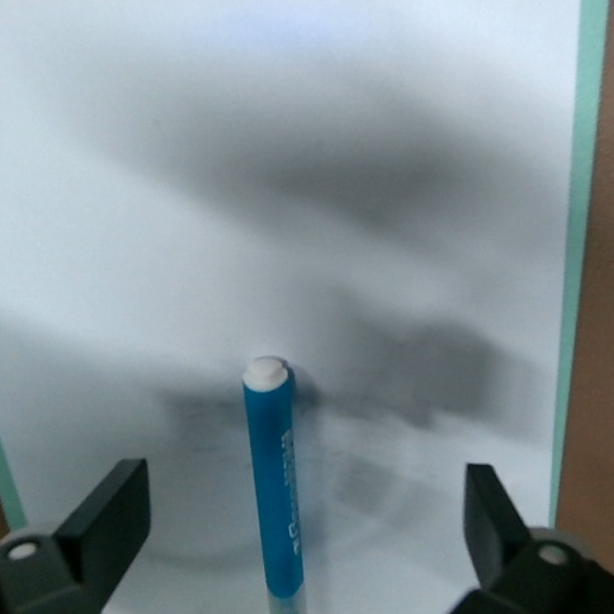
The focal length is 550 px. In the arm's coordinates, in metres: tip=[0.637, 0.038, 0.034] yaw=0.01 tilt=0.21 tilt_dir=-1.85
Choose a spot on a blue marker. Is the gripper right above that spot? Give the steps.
Blue marker: at (267, 375)
Spot straight below the gripper: (322, 415)
Error right in the picture ≈ -0.018 m
Error up in the picture ≈ 0.019 m
Picture right, in the arm's axes = (cos(yaw), sin(yaw)) = (cos(0.01), sin(0.01)) = (1.000, 0.010)
Picture up, in the arm's axes = (-sin(yaw), cos(yaw)) = (-0.010, 1.000)
Move = error right × picture right + error up × picture up = -0.018 × (1.000, 0.010) + 0.019 × (-0.010, 1.000) = (-0.018, 0.019) m
New position = tip + move = (0.637, 0.038) + (-0.018, 0.019) = (0.619, 0.057) m
Length of the move = √((-0.018)² + 0.019²) = 0.026 m
Lined up (within 0.02 m)? 0.026 ≥ 0.02, so no
